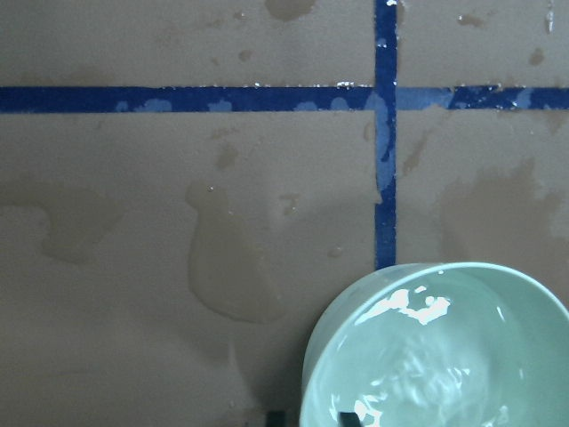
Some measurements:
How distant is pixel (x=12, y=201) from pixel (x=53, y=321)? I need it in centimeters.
Approx. 5.1 cm.
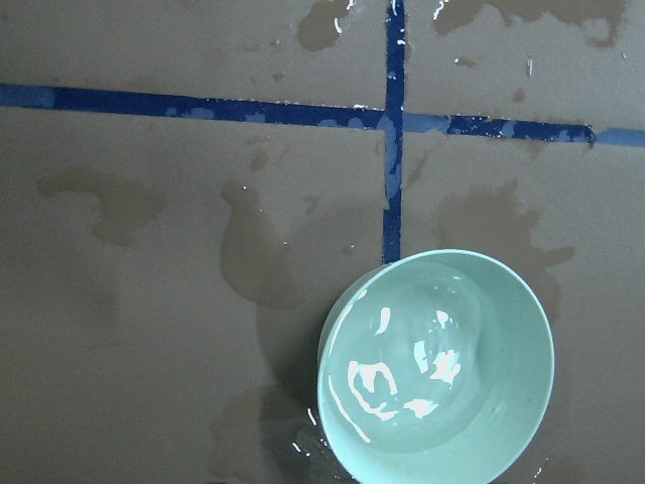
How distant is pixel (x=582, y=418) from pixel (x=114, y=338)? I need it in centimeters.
Approx. 27.7 cm.
